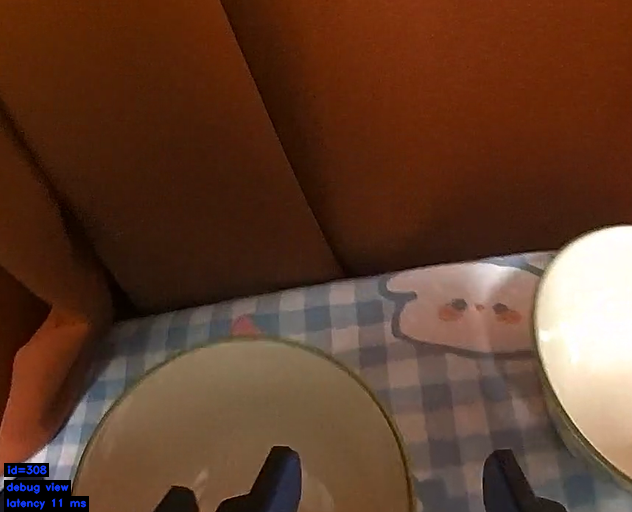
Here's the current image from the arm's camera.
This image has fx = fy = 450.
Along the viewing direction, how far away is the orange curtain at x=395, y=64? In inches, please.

It's 6.8in away.

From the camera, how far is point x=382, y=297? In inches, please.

It's about 10.0in away.

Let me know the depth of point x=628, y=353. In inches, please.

The camera is 6.5in from point x=628, y=353.

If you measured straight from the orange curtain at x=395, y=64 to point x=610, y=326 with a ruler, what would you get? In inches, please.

Just about 5.7in.

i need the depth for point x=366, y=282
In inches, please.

Looks like 10.4in.

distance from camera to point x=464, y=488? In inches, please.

Approximately 6.7in.

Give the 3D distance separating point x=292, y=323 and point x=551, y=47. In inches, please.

My estimate is 7.7in.

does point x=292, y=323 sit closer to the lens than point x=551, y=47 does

no

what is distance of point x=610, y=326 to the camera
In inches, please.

6.5in.

